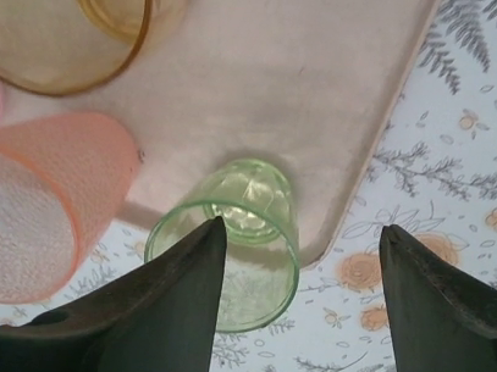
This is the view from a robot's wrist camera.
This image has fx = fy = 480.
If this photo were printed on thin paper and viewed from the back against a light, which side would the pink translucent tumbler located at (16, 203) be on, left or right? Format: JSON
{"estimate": "right"}

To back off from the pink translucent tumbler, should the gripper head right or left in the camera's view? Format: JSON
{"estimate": "right"}

